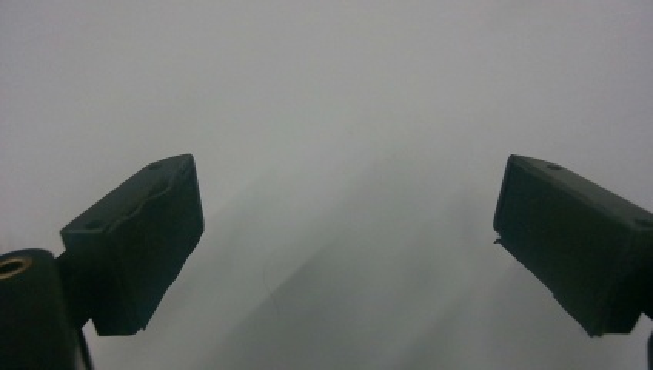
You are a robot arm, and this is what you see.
Distance from camera: which is greater, the surface at (200, 87) or the surface at (242, 216)?
=> the surface at (200, 87)
What depth would a depth sensor at the camera report for the surface at (304, 139)?
=> 15.1 centimeters
Find the depth of the surface at (165, 73).
=> 19.3 centimeters
As seen in the photo, which lies farther from the camera: the surface at (436, 269) or the surface at (256, 82)?
=> the surface at (256, 82)
